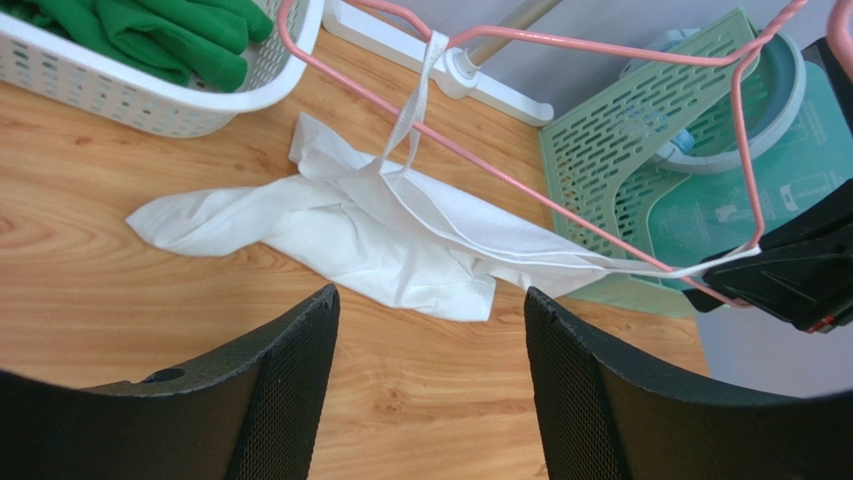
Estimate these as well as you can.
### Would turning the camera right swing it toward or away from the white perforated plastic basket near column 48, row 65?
away from

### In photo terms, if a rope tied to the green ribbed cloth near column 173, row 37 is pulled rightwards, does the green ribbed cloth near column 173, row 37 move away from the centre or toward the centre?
toward the centre

